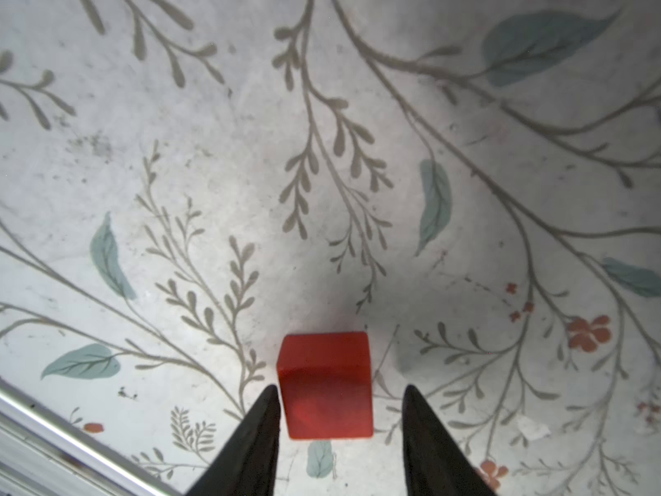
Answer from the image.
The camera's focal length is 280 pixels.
Operator: Not the pixel distance, the real one: how far is the spot at (208,445) from the spot at (638,469)?
1) 34 mm
2) 60 mm
3) 105 mm
4) 184 mm
Robot: 4)
Operator: Depth reading at the spot at (477,272)?
1) 45 mm
2) 88 mm
Robot: 2)
Operator: Can you tell how far the spot at (629,359) is from the camera?
1) 24 mm
2) 96 mm
3) 48 mm
4) 12 mm
Robot: 2)
